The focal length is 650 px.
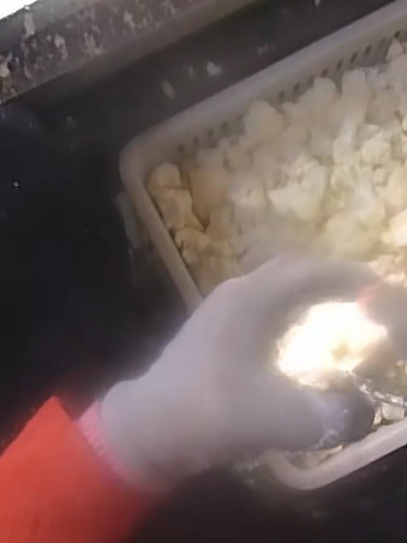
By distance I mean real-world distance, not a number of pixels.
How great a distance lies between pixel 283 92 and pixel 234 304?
0.406 m

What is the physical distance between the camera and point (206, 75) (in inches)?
25.78

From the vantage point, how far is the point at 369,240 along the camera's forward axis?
568 millimetres

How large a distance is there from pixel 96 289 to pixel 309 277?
1.371 ft

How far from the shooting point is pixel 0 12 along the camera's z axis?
431 millimetres

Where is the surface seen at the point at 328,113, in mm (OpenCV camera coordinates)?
(122, -150, 629)

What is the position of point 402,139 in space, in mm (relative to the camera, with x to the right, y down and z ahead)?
(191, -125, 622)

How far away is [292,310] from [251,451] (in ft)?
0.221

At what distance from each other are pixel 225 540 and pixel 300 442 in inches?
6.77

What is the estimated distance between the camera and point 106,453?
0.930 feet

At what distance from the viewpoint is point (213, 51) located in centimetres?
64.7

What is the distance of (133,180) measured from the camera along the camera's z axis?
600 mm

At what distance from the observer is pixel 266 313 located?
0.965 feet

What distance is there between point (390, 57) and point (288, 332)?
1.475 ft

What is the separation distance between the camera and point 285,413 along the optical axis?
270mm

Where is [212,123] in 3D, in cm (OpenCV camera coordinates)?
(1.0, -14.2, 63.9)

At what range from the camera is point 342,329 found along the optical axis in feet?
0.938

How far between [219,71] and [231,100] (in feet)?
0.147
